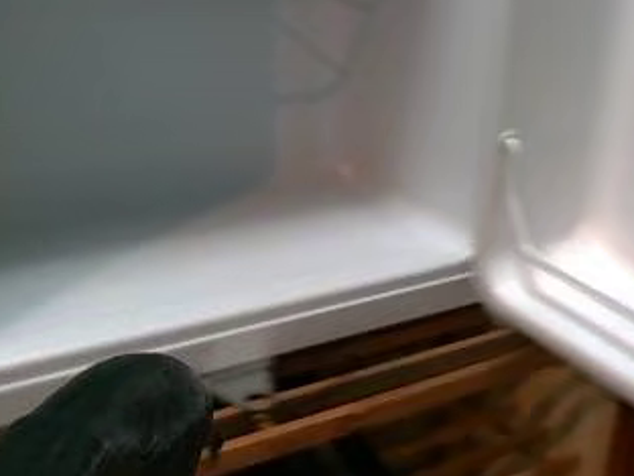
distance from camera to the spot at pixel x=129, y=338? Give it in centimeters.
43.5 centimeters
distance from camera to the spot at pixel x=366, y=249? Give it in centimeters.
51.7 centimeters
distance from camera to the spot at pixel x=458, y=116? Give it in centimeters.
49.5 centimeters
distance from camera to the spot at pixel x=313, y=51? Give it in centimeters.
61.8 centimeters
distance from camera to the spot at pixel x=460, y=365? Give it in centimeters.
46.5 centimeters
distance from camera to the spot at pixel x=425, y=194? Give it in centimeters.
55.1 centimeters
